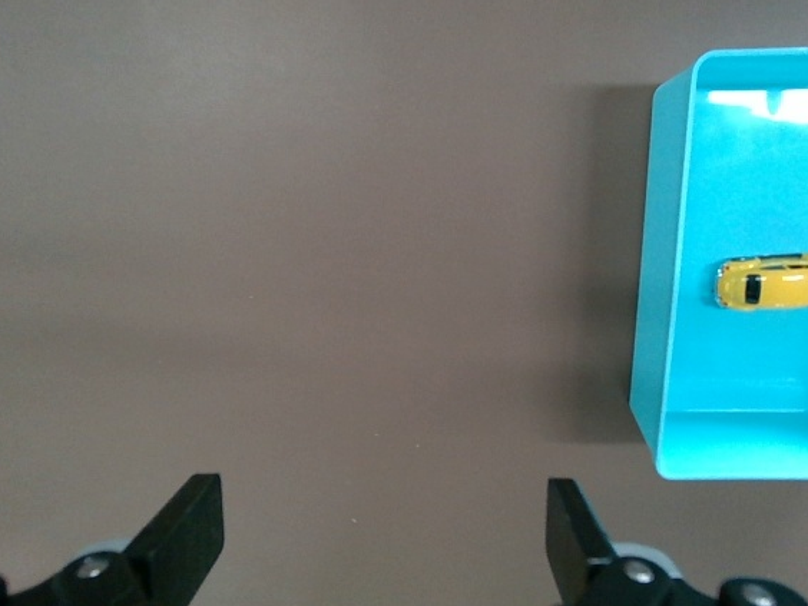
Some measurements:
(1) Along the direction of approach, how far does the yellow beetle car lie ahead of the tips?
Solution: 30.2 cm ahead.
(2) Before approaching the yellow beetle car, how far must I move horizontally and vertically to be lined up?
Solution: Approximately 32.3 cm right and 3.2 cm up.
